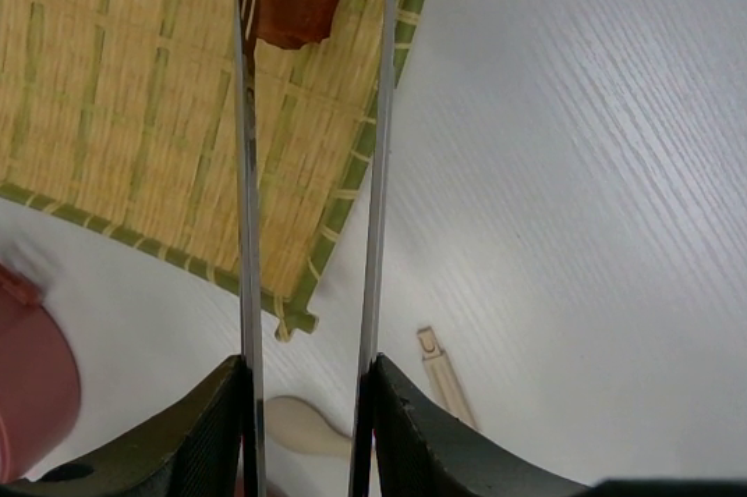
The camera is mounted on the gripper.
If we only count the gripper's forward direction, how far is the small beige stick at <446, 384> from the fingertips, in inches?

~2.6 inches

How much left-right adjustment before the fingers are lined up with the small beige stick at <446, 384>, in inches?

right by 2.8 inches

